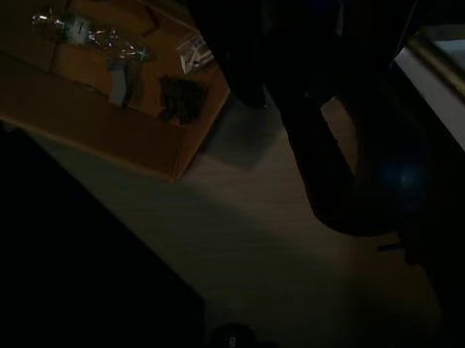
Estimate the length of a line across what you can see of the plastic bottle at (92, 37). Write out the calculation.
Actual size ≈ 4.9 cm
Endpoints: (90, 48), (97, 21)
Size in pixels = sqrt((97 - 90)^2 + (48 - 21)^2) = 28 px
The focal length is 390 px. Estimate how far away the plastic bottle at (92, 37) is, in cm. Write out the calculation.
Distance from the camera = focal length * actual size / size in pixels = 390 * 4.9 / 28 = 68.3 cm
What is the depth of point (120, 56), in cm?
69.2
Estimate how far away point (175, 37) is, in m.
0.691
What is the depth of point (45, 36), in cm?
66.9
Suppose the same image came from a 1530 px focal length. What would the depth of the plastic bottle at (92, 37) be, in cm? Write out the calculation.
Distance from the camera = focal length * actual size / size in pixels = 1530 * 4.9 / 28 = 267.8 cm
